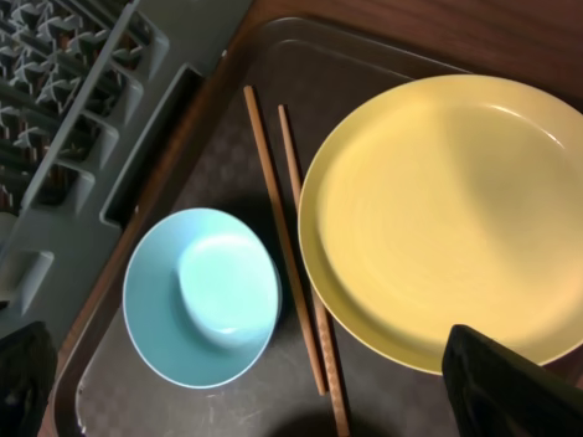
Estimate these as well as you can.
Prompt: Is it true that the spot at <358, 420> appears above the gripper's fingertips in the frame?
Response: no

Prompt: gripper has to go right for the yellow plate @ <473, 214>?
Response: yes

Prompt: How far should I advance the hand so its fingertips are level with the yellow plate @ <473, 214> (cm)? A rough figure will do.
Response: 17 cm

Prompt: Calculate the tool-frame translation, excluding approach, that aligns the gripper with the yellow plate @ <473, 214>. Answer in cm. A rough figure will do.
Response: right: 15 cm, down: 4 cm

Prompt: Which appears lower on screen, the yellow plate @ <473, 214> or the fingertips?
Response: the fingertips

